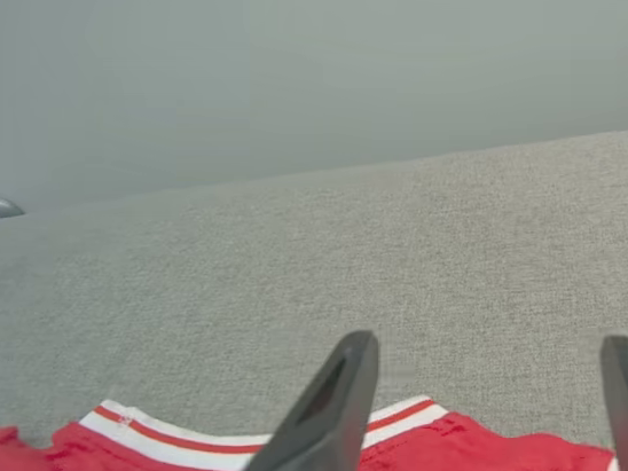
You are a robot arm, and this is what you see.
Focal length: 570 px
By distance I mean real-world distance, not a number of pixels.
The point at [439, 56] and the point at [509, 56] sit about seven centimetres from each other.
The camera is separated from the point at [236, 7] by sixty centimetres.
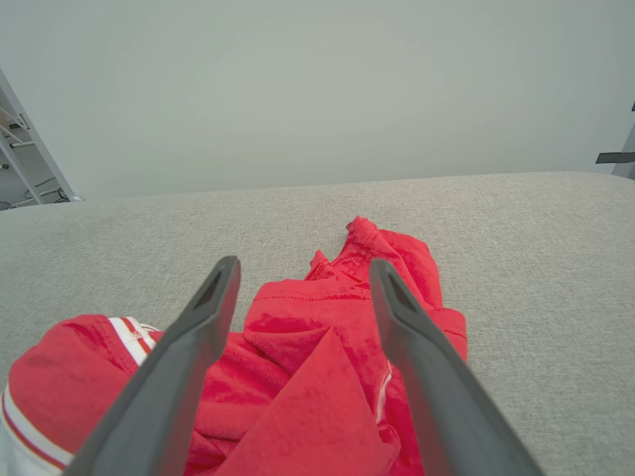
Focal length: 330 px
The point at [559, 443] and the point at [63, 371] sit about twenty-seven centimetres from each other.
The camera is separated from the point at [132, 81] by fifty-nine centimetres.
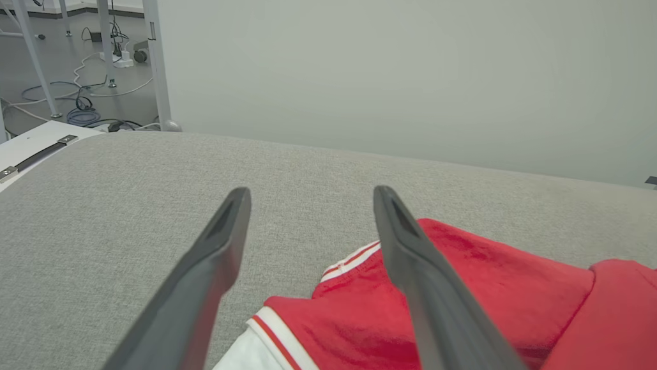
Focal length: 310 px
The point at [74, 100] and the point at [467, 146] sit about one hundred forty-eight centimetres from each other.
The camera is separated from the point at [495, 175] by forty-eight centimetres.
